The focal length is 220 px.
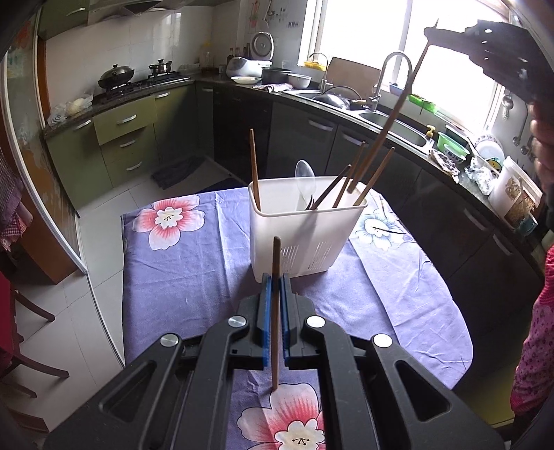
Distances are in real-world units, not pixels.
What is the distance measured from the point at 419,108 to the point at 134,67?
91.43 inches

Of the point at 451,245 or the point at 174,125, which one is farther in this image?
the point at 174,125

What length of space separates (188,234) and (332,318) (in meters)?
0.30

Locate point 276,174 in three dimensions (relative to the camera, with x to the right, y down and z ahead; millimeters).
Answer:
(-5, -315, 1327)

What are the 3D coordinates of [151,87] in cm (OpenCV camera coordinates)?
(-91.3, -101.3, 113.7)

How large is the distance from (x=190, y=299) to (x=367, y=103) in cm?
128.5

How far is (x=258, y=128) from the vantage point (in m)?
1.21

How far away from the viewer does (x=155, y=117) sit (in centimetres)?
127.0

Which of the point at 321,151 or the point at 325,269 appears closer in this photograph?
the point at 325,269

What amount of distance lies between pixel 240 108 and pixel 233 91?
137mm

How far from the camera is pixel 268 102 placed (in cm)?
104.8

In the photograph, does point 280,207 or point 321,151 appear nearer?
point 280,207

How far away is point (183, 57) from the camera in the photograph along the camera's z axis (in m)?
1.55

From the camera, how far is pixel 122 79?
40.97 inches

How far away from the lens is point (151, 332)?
251mm

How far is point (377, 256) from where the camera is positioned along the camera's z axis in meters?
0.40

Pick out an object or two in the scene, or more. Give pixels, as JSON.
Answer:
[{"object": "wall tiles", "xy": [137, 44]}]

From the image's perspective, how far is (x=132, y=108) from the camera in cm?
107.1
